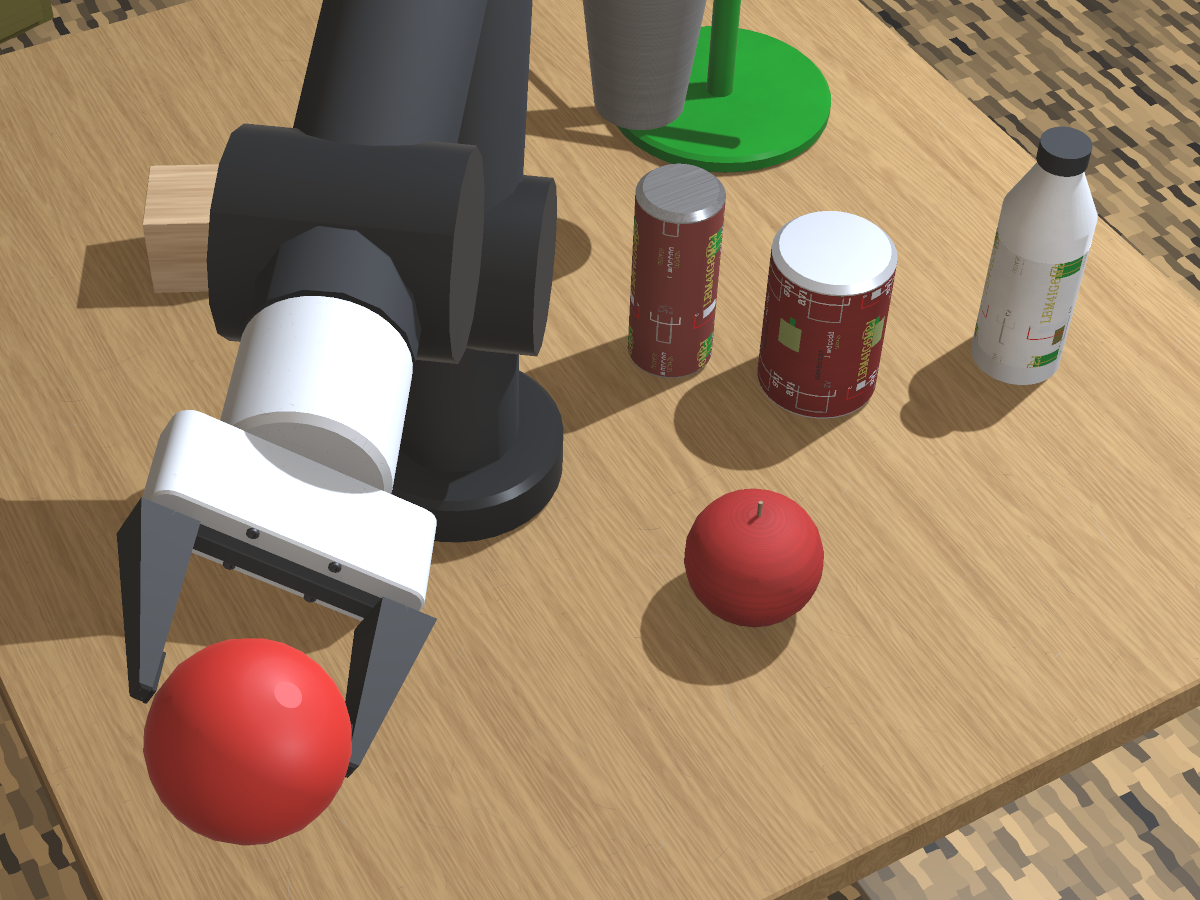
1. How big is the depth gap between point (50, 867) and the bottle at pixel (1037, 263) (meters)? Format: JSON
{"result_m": 0.51}
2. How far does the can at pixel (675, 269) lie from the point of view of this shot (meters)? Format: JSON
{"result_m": 1.21}
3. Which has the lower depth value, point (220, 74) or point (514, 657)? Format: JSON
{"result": "point (514, 657)"}
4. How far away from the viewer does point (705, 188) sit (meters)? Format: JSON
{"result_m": 1.20}
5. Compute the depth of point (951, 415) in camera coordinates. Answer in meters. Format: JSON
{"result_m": 1.26}
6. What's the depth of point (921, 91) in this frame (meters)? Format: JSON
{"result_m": 1.49}
